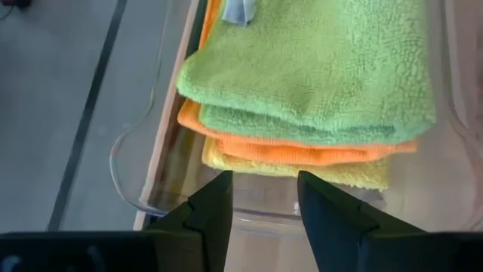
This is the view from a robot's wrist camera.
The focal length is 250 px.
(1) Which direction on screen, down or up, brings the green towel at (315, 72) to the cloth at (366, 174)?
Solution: Down
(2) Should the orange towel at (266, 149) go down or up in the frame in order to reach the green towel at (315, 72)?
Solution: Up
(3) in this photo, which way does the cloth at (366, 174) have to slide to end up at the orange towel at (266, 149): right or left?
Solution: Left
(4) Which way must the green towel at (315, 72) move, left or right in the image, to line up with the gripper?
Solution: Left
